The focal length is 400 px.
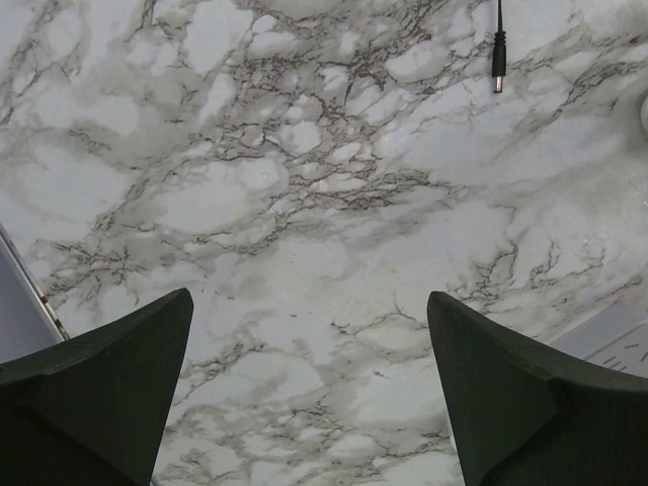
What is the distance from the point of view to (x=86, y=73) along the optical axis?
0.311 m

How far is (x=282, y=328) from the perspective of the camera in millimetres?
329

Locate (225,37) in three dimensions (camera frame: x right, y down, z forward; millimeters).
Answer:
(-73, -151, 283)

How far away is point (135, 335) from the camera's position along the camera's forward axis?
4.09 inches

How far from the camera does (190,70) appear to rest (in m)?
0.294

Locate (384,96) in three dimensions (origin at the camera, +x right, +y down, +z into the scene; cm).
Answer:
(3.9, -10.3, 27.1)

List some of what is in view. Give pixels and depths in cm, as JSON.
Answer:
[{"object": "barrel connector", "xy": [498, 67], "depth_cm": 24.7}]

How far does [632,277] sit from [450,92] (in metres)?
0.176

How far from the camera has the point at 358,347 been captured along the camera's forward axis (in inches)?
12.56

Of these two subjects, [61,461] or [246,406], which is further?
[246,406]

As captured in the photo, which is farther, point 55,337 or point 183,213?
point 55,337

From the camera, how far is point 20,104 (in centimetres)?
32.9

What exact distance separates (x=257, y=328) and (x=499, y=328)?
25.8cm

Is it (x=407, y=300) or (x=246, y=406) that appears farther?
(x=246, y=406)

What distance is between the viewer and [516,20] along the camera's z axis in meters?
0.245

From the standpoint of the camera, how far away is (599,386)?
0.060 m

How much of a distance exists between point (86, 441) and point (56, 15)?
351 mm

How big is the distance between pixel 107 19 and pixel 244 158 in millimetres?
147
